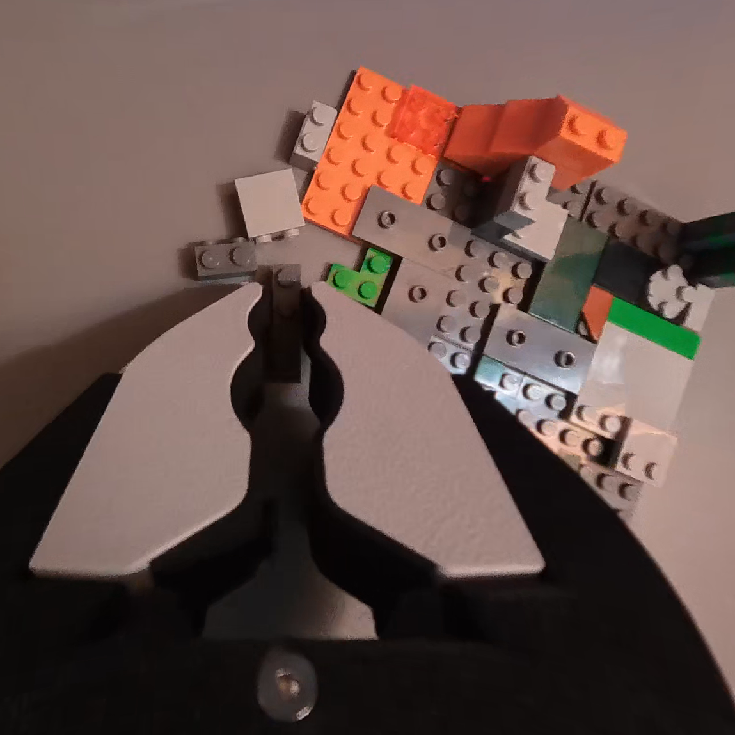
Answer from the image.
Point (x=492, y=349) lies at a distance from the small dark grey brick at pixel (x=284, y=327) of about 61 millimetres.
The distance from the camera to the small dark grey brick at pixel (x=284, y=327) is 141 millimetres.
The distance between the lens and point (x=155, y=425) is 81 millimetres.
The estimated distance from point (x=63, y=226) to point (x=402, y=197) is 96 millimetres.
